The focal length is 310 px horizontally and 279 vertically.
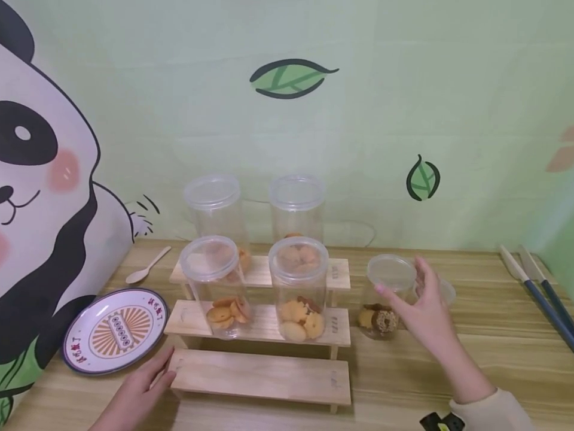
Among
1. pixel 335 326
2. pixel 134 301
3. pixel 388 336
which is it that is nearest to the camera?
pixel 335 326

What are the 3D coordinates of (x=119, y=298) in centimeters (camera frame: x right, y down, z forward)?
(-37.1, 20.4, 67.1)

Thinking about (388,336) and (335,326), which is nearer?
(335,326)

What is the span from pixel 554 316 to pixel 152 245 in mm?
911

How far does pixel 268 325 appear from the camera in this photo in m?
0.49

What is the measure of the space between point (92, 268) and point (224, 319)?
0.39m

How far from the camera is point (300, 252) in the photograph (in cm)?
48.7

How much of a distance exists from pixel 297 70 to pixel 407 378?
1.908ft

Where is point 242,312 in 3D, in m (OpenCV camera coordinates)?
(-0.069, 0.167, 0.478)

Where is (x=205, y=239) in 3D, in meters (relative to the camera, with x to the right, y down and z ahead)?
(-0.109, 0.036, 0.405)

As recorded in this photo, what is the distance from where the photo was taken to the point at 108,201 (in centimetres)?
70.6

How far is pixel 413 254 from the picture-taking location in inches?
30.58

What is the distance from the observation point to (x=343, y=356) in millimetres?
569

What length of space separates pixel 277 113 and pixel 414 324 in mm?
423

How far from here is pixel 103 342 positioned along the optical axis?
1.945 feet

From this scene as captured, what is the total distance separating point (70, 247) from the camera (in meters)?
0.58

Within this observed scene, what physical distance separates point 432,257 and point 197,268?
1.875 feet

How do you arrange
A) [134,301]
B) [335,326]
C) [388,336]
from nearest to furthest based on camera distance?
[335,326] < [388,336] < [134,301]

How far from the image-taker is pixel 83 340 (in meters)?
0.59

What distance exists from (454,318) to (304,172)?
0.44 metres

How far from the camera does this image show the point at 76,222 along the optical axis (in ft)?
1.98
